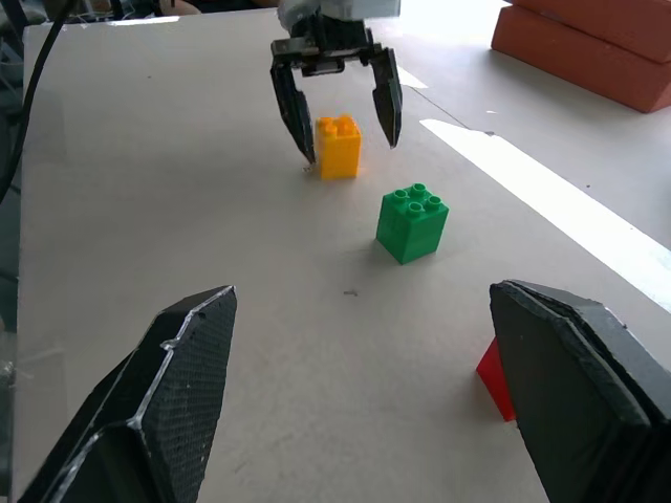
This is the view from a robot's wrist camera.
**So how far away from us is the spot at x=22, y=157 in this picture? (in centimeters)**
About 33.6 cm

**Find the depth of the spot at x=405, y=227. (in centimeters)**
About 24.9 cm

**is the spot at x=540, y=297 closer than 20 cm to the camera**
Yep

**What's the distance to the spot at x=360, y=368 from the camera position? (in centimeters)**
About 20.7 cm

